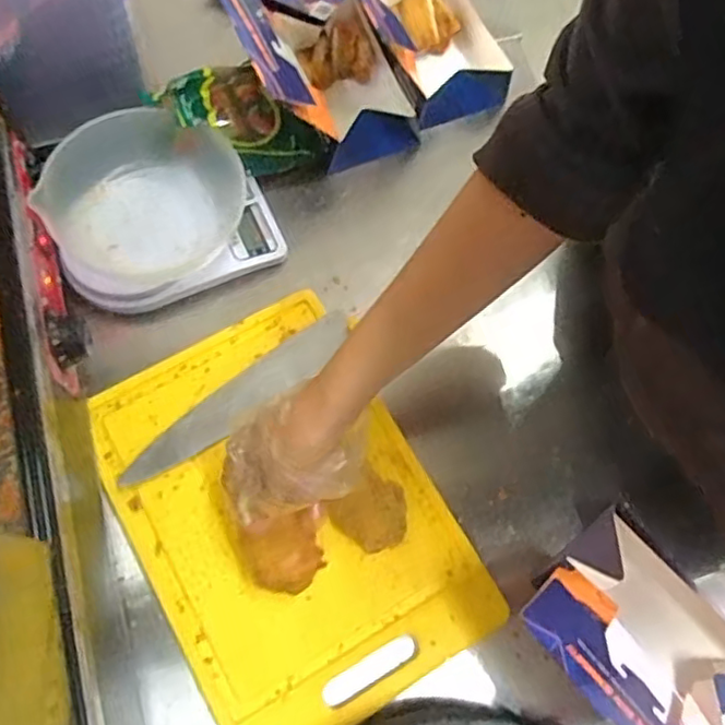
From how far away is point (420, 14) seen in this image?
2.429ft

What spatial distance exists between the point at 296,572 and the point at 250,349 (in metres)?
0.203

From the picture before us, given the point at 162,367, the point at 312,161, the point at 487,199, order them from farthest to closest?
1. the point at 312,161
2. the point at 162,367
3. the point at 487,199

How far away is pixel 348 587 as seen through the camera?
562 mm

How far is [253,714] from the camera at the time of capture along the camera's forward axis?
0.527 metres

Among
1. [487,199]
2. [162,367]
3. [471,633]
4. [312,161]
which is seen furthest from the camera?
[312,161]

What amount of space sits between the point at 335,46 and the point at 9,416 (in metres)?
0.509

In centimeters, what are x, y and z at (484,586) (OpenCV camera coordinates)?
(10.2, 18.9, 56.9)

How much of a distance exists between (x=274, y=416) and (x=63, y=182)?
0.309 meters

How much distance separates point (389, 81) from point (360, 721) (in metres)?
0.621

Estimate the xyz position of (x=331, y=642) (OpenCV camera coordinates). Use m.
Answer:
(-0.025, 0.228, 0.550)

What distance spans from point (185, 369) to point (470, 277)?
293 millimetres

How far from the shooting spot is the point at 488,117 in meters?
0.746

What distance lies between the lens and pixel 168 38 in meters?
0.765

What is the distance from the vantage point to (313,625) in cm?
55.2

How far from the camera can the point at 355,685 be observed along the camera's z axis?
55.4 cm

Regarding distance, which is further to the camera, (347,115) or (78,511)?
(347,115)

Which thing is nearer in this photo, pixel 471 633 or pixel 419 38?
pixel 471 633

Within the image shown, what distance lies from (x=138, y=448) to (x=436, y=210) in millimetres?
375

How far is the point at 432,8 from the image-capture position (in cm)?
74.6

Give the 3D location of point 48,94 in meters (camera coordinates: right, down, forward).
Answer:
(-0.294, -0.251, 0.634)

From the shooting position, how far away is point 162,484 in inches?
22.76

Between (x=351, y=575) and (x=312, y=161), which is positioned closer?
(x=351, y=575)
